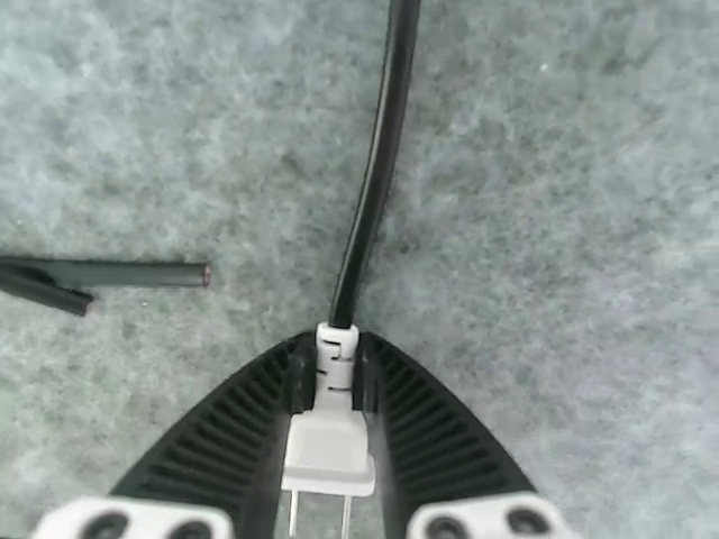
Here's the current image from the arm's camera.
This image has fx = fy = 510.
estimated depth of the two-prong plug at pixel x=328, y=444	12.0 cm
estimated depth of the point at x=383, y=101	9.9 cm
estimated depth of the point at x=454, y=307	11.9 cm
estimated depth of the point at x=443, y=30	9.9 cm
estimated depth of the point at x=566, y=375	12.5 cm
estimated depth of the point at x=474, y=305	11.9 cm
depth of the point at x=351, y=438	12.0 cm
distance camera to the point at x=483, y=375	12.5 cm
